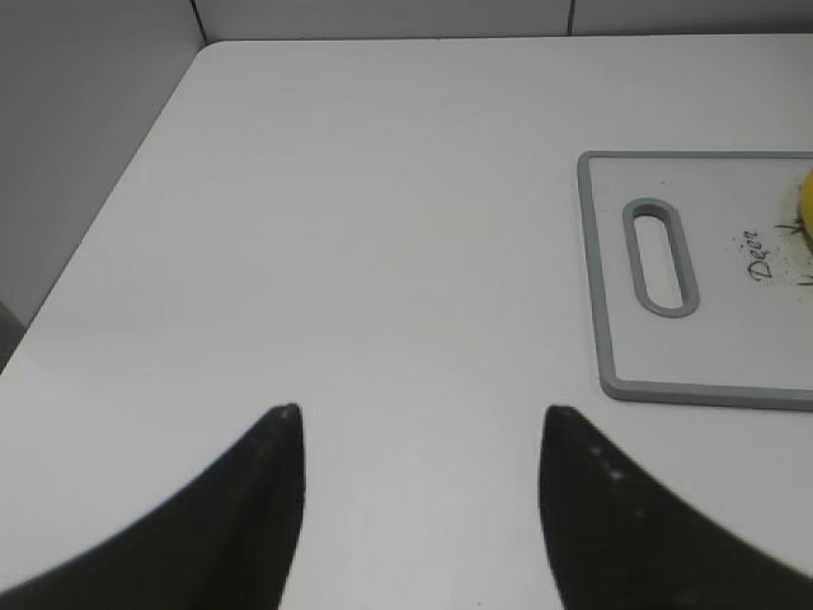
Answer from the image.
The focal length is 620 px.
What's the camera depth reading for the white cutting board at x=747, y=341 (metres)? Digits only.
0.392
